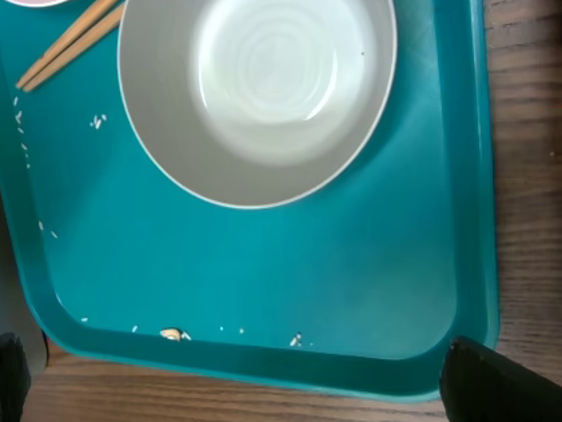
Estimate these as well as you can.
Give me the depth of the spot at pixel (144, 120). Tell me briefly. Measured from the camera, the spot at pixel (144, 120) is 20.9 centimeters away.
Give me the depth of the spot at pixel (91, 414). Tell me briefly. Measured from the camera, the spot at pixel (91, 414) is 33.1 centimeters away.
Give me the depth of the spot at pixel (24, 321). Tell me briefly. Measured from the camera, the spot at pixel (24, 321) is 31.6 centimeters away.
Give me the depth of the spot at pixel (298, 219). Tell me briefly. Measured from the camera, the spot at pixel (298, 219) is 22.7 centimeters away.
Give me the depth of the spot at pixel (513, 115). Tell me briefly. Measured from the camera, the spot at pixel (513, 115) is 18.6 centimeters away.
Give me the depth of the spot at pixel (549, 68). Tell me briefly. Measured from the camera, the spot at pixel (549, 68) is 17.8 centimeters away.
